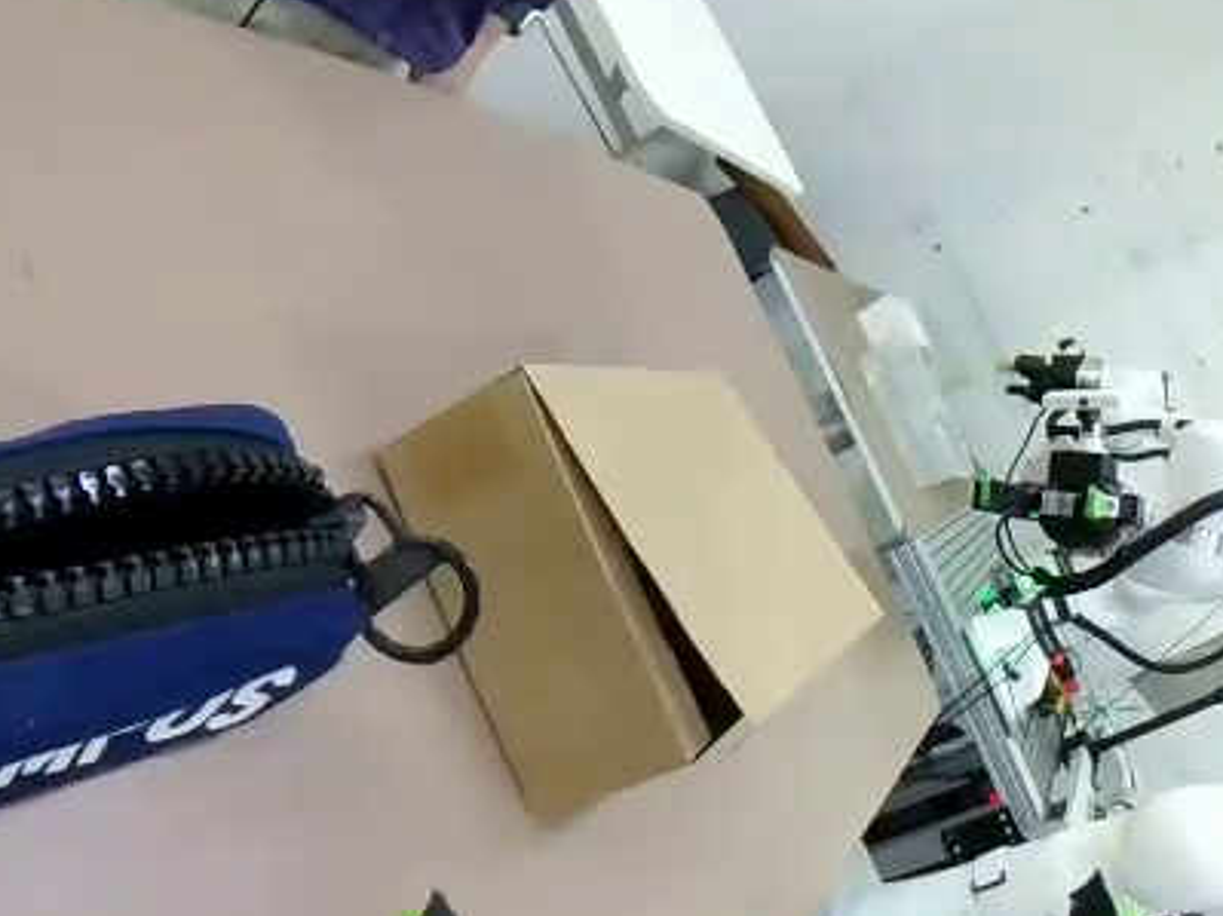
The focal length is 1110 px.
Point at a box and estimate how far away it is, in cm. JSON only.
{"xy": [666, 580], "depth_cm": 45.8}
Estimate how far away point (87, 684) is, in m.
0.220
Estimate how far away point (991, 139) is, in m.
3.180
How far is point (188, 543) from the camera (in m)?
0.262
